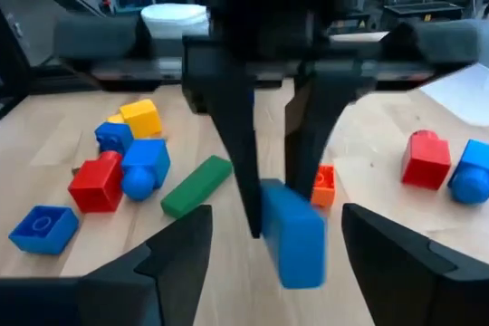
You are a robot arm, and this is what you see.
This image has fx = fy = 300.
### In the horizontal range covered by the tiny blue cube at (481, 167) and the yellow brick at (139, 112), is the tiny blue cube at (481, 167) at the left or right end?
right

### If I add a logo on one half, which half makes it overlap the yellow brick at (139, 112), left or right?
left

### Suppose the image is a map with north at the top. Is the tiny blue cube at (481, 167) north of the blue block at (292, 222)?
yes

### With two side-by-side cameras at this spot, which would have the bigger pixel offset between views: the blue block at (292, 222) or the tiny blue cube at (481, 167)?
the blue block

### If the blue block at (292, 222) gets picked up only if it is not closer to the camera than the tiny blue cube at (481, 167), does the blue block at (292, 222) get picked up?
no

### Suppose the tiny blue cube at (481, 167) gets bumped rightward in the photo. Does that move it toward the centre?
no

